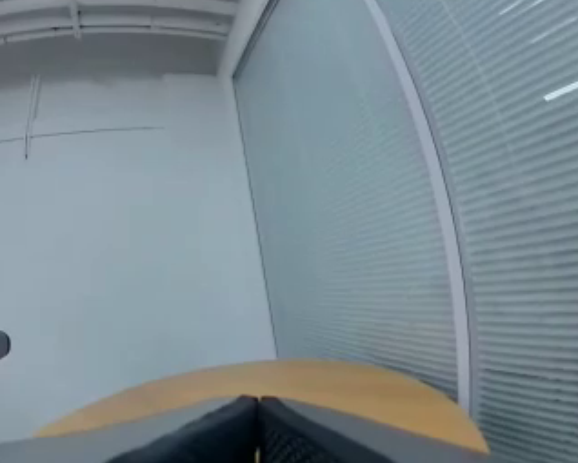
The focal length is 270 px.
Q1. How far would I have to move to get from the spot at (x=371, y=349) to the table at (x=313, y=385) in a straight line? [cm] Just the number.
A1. 26

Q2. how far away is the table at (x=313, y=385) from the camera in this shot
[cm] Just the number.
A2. 68

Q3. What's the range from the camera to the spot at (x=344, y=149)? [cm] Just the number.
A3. 93

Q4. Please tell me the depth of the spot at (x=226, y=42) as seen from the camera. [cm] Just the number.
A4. 185

